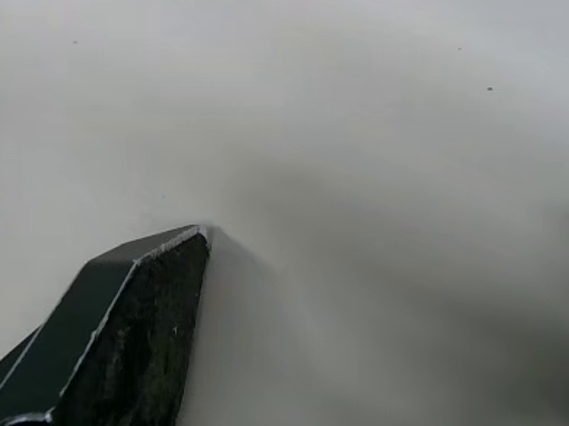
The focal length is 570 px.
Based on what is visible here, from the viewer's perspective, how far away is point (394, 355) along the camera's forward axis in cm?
9.8

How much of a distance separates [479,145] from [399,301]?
4.0 cm

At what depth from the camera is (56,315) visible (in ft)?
0.223

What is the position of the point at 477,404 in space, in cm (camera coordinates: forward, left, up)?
(9.2, -3.2, -3.2)

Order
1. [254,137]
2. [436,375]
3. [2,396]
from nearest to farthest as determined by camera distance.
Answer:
[2,396], [436,375], [254,137]

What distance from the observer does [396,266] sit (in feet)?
0.347

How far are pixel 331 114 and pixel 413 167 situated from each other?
0.072 feet

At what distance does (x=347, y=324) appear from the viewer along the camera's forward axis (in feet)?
0.333

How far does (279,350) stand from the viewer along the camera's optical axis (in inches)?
3.94

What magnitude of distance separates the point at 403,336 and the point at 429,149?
0.134 feet

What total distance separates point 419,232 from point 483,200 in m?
0.015

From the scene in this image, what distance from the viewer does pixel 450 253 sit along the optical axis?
0.346 feet

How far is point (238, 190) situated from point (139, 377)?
51 millimetres

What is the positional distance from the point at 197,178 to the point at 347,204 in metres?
0.031

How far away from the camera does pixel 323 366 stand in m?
0.098

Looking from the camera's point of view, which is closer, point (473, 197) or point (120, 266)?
point (120, 266)

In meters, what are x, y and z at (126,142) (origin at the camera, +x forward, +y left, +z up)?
(0.124, 0.033, 0.015)

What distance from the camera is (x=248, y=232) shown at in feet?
0.366

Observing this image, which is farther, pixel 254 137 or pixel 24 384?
pixel 254 137

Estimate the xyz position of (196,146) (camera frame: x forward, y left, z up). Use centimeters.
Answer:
(12.3, 1.8, 1.4)

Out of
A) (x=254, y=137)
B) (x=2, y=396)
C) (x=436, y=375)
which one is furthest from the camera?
(x=254, y=137)

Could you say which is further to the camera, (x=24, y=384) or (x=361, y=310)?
(x=361, y=310)

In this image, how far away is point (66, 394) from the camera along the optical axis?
0.060 metres
